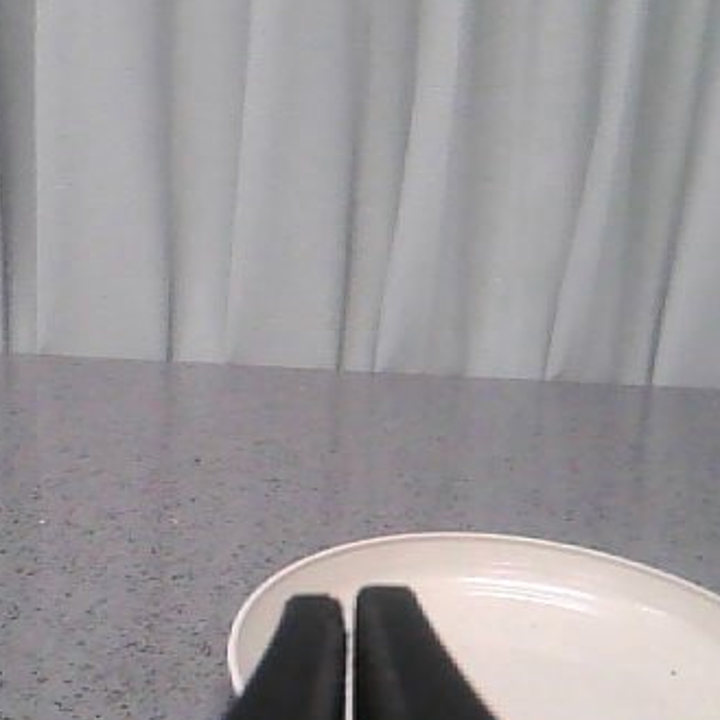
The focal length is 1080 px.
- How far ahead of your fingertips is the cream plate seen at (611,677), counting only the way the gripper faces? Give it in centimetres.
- I'd say 22.0 centimetres.
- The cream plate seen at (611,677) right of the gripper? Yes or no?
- Yes.
